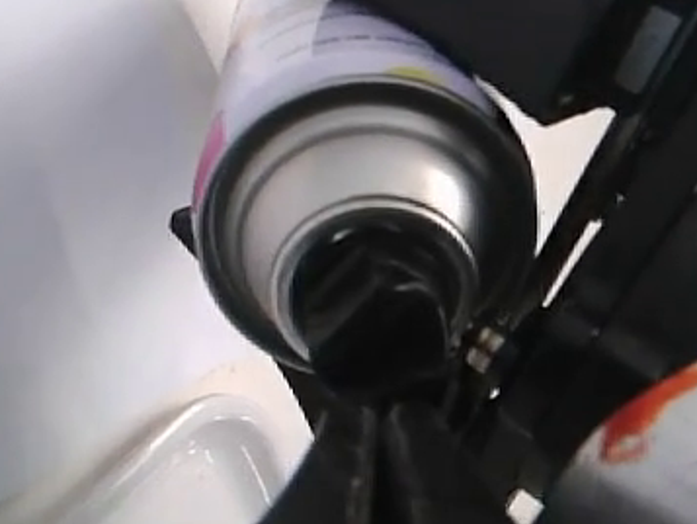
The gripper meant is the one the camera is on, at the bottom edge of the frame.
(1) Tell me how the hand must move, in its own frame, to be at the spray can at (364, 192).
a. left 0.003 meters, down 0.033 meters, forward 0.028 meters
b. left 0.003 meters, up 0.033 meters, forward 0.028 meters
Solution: b
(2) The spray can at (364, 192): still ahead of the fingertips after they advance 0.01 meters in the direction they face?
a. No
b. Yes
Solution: b
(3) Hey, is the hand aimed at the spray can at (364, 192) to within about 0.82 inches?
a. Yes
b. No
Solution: b
